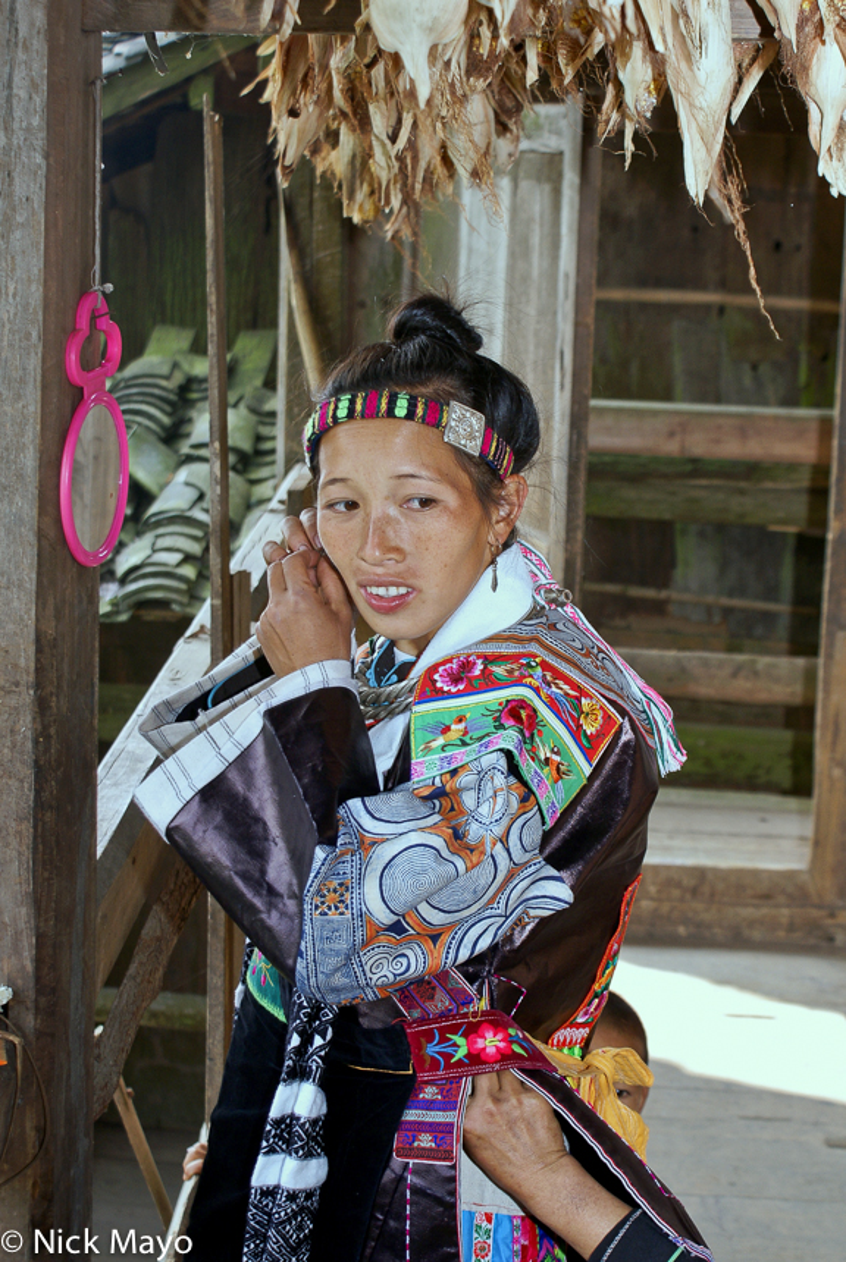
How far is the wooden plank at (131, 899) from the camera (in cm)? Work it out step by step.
Endpoints: (171, 851), (97, 987)
True span ≈ 31.1 cm
Apparent span = sqrt((171 - 97)^2 + (987 - 851)^2) = 155 px
Focal length ≈ 1090 px
Distance = focal length * true span / apparent span = 1090 * 31.1 / 155 = 218.7 cm
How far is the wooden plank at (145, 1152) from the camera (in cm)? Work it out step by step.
Endpoints: (118, 1082), (167, 1226)
True span ≈ 35.2 cm
Apparent span = sqrt((167 - 118)^2 + (1226 - 1082)^2) = 152 px
Distance = focal length * true span / apparent span = 1090 * 35.2 / 152 = 252.4 cm
